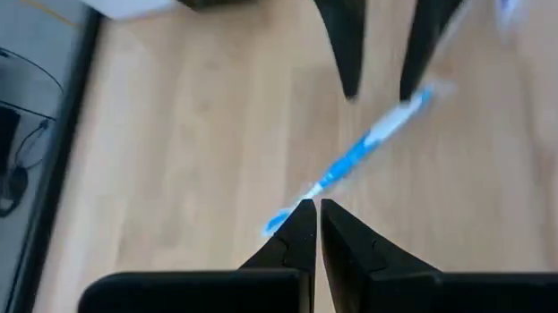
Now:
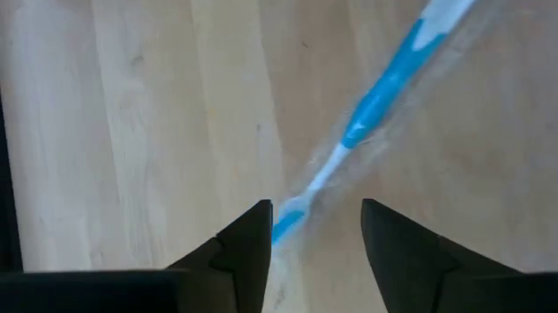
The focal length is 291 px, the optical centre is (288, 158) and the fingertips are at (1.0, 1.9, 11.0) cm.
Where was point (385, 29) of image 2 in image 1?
[354, 128]
